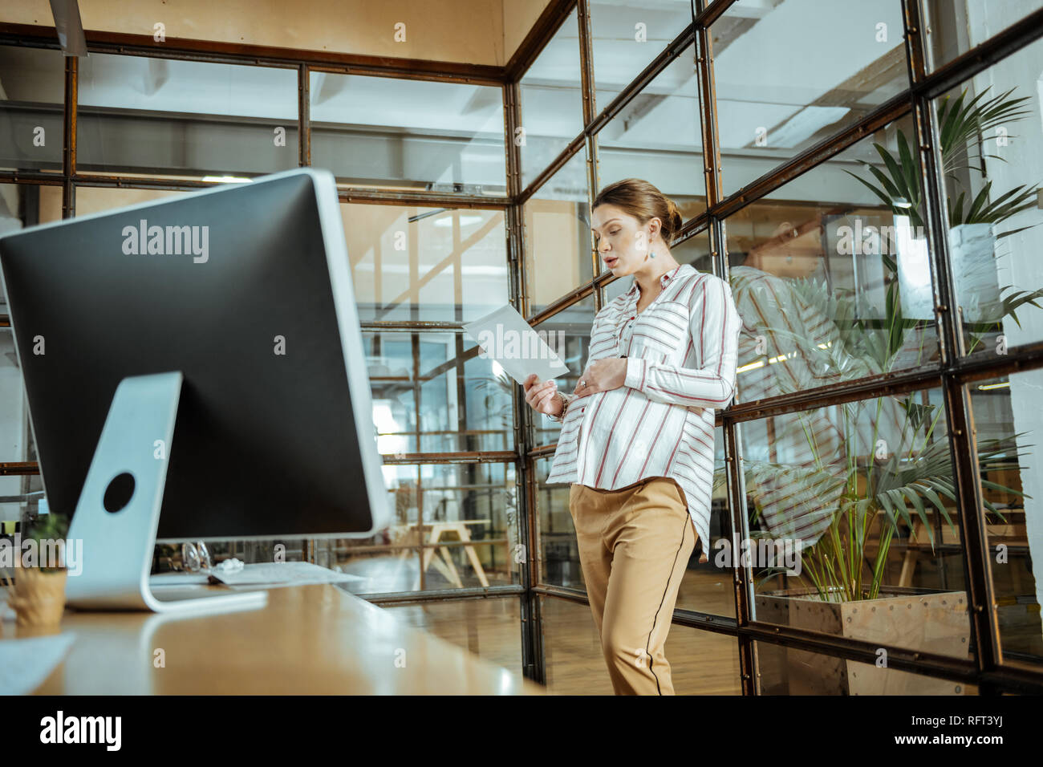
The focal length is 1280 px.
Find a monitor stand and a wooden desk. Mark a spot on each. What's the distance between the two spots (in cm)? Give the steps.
Monitor stand: at (132, 507), depth ≈ 182.8 cm
Wooden desk: at (269, 650), depth ≈ 160.0 cm
Offset across the image ≈ 28.6 cm
Depth offset = 182.8 − 160.0 = 22.8 cm
Distance = √(offset across the image² + depth offset²) = √(28.6² + 22.8²) = 36.6 cm
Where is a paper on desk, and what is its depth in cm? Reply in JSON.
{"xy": [282, 574], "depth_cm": 225.0}
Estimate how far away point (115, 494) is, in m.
1.85
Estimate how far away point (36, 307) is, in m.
1.94
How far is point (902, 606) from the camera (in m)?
2.53
